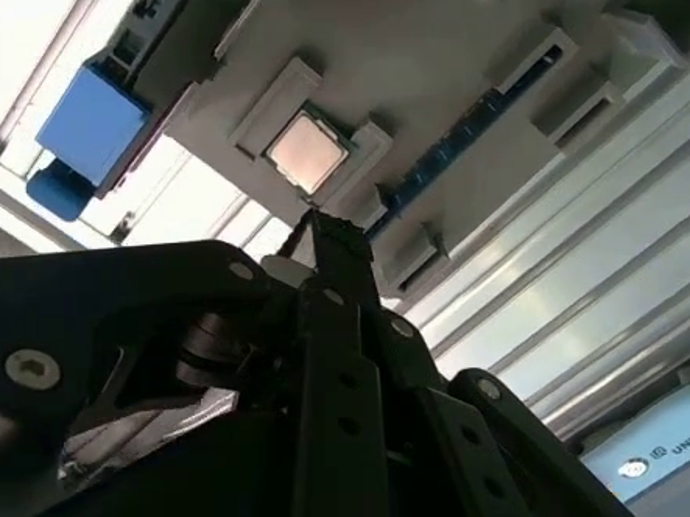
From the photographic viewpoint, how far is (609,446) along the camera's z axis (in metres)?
0.41

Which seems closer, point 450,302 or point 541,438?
point 541,438

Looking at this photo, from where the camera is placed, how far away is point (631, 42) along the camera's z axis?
30.4cm

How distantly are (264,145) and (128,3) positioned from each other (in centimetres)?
9.3

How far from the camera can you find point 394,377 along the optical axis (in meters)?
0.11

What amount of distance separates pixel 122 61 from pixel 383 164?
0.622 feet

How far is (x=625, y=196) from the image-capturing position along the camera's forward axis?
35.8 cm

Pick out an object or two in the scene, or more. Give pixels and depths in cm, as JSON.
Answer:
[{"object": "blue rail", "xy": [94, 126], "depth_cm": 16.0}]

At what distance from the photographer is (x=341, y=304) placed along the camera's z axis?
12.2 cm

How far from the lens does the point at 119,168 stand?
0.17 meters

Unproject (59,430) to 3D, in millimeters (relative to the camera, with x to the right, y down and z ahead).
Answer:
(-33, 20, 67)

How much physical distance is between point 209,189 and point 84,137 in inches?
7.06

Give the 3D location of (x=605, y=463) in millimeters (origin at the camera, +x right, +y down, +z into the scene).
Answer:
(167, 132, 407)

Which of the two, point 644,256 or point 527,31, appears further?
point 644,256

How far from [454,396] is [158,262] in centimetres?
6.1

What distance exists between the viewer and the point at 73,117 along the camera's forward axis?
159mm

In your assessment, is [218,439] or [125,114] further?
[125,114]

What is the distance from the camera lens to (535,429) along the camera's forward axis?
11.5cm
